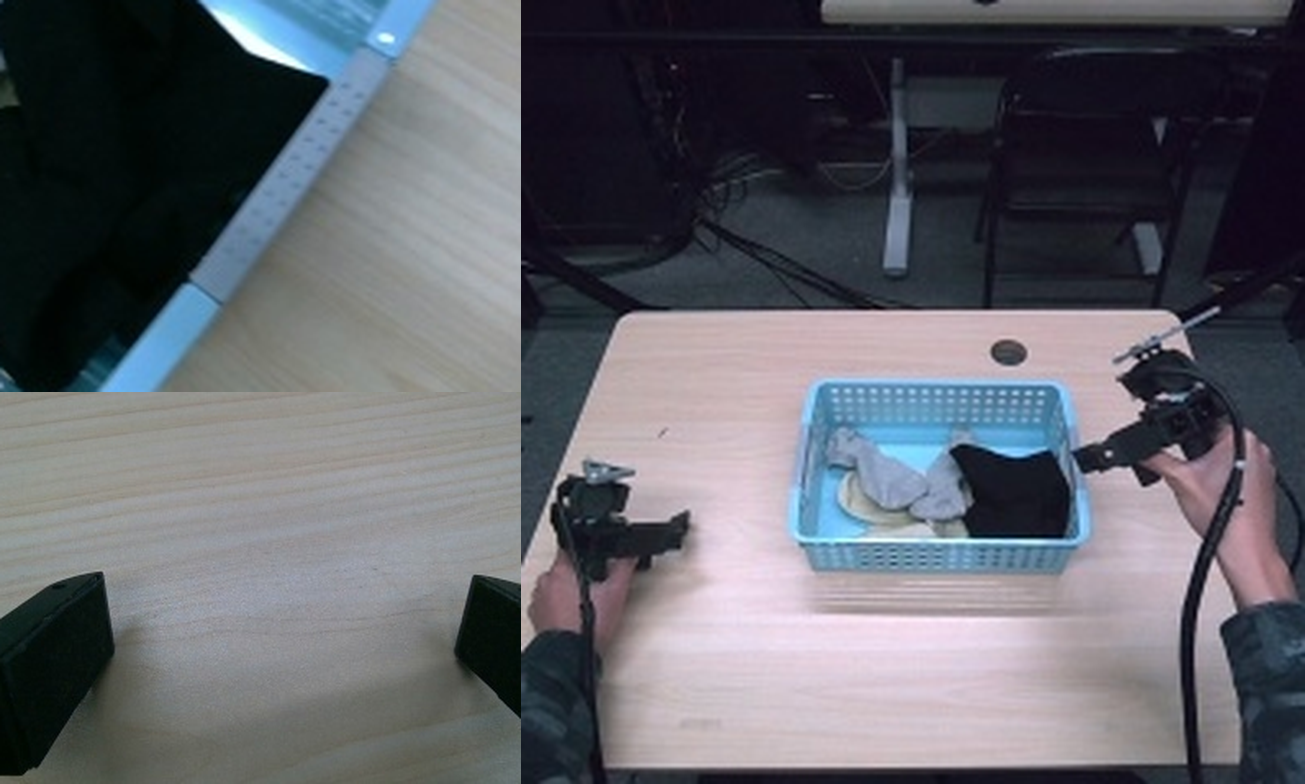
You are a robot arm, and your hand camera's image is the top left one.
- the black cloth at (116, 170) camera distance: 20.4 cm
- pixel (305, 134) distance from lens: 17.4 cm
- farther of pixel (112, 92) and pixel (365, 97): pixel (112, 92)
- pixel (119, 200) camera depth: 20.1 cm
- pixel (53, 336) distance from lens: 19.6 cm
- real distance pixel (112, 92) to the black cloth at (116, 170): 2.6 cm
